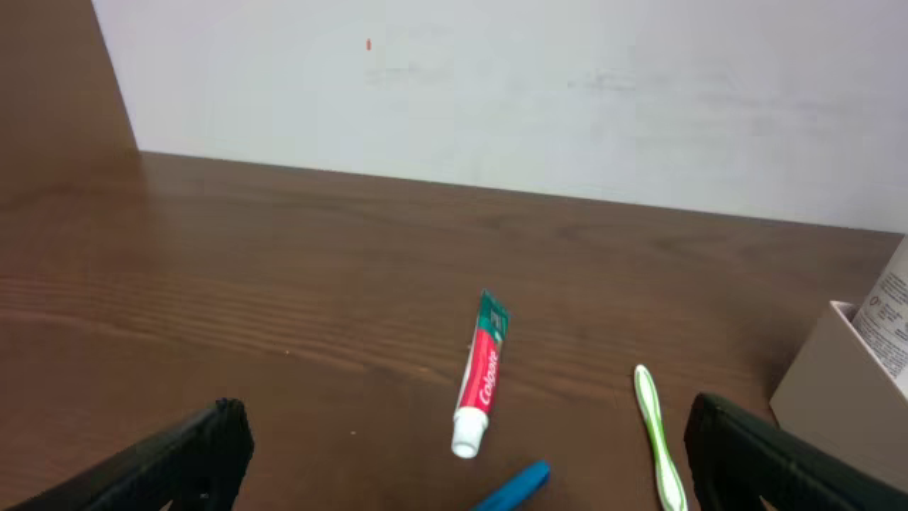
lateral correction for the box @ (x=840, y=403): Right: 8.3 inches
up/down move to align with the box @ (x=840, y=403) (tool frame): Down: 4.4 inches
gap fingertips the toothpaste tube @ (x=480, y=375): 8.6 inches
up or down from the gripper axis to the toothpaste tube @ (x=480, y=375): Down
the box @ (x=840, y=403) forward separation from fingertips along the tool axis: 4.7 inches
